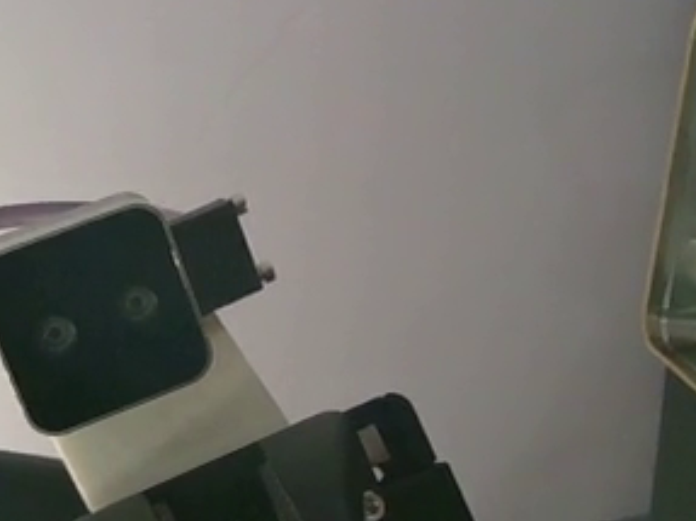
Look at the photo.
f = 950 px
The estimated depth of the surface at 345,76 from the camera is 26 in.
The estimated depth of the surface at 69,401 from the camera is 8 in.
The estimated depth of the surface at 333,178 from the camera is 27 in.
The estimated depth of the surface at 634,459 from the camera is 28 in.
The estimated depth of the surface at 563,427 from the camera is 28 in.
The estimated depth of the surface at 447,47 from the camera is 27 in.
